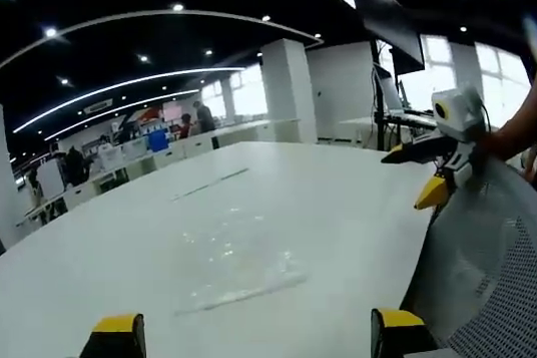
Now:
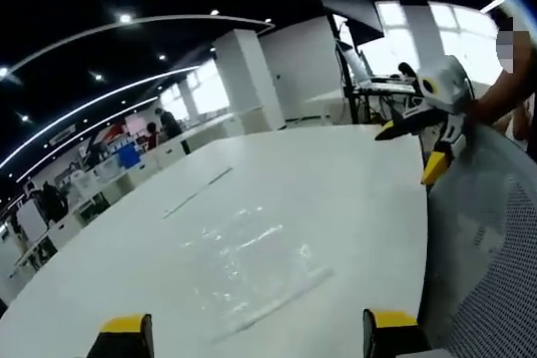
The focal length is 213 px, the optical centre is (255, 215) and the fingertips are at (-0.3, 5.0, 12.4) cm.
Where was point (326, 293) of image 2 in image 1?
[294, 295]
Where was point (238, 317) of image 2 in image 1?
[206, 299]
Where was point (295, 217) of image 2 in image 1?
[290, 224]
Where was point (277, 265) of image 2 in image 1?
[258, 261]
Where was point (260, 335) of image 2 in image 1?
[224, 318]
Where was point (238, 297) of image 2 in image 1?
[214, 282]
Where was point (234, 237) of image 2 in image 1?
[230, 231]
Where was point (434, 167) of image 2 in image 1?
[431, 192]
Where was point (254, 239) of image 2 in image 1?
[248, 236]
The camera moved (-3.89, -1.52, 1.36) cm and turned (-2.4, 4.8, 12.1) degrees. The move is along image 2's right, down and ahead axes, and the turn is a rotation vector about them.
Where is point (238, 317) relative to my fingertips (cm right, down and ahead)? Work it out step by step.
In image 1: (206, 299)
Lens distortion: small
With the camera's turn undone = (206, 299) rotated by (2.4, -4.8, -12.1) degrees = (206, 301)
Parallax in x = 206 − 238 = -32 px
Pixels from centre = 206 − 255 = -49 px
Depth = (focal length × move right − pixels from centre × move ahead) ÷ parallax = (213 × (-3.89) − (-49) × 1.36) ÷ (-32) = (-828.57 − (-66.64)) ÷ (-32) = -761.93 ÷ (-32) = 23.8 cm
Right of the camera ≈ -2.1 cm
Down from the camera ≈ 12.4 cm
Offset = (right, down, depth) − fingertips = (-2.1, 12.4, 23.8) − (-0.3, 5.0, 12.4) = (-1.8, 7.4, 11.4) cm
If I closed now, would that point be between the fingertips? no
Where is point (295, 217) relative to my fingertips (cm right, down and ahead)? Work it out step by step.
In image 1: (290, 224)
Lens distortion: small
With the camera's turn undone = (290, 224) rotated by (2.4, -4.8, -12.1) degrees = (272, 209)
Parallax in x = 272 − 295 = -23 px
Pixels from centre = 272 − 255 = 17 px
Depth = (focal length × move right − pixels from centre × move ahead) ÷ parallax = (213 × (-3.89) − 17 × 1.36) ÷ (-23) = (-828.57 − 23.12) ÷ (-23) = -851.69 ÷ (-23) = 37.0 cm
Right of the camera = (x − centre x) × depth ÷ focal length = (295 − 255) × 37.0 ÷ 213 = 6.9 cm
Down from the camera = (y − centre y) × depth ÷ focal length = (217 − 215) × 37.0 ÷ 213 = 0.3 cm
Offset = (right, down, depth) − fingertips = (6.9, 0.3, 37.0) − (-0.3, 5.0, 12.4) = (7.2, -4.7, 24.6) cm
If I closed now, would that point be between the fingertips? no
